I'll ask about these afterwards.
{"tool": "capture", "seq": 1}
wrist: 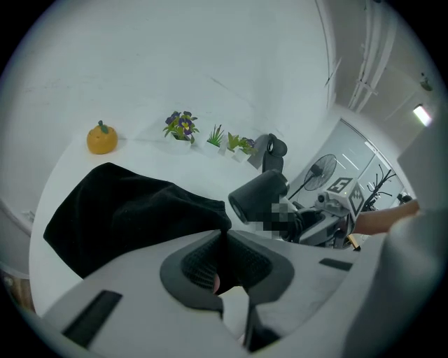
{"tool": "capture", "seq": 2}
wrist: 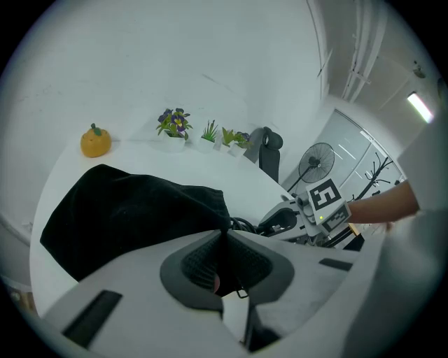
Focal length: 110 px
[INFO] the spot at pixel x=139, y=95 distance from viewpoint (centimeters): 23.7
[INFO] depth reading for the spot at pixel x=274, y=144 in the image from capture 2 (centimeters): 83.9
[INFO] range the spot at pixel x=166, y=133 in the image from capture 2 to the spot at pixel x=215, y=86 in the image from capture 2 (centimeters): 30.4
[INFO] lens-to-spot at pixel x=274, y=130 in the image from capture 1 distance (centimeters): 84.1
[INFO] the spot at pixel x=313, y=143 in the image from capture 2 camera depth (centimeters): 196.6
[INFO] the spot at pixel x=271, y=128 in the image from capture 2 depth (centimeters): 90.0
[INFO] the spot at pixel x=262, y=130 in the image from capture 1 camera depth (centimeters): 74.1
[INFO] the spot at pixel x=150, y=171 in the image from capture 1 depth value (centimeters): 26.7
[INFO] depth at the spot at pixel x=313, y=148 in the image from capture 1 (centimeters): 181.0
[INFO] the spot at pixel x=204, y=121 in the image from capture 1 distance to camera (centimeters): 45.0
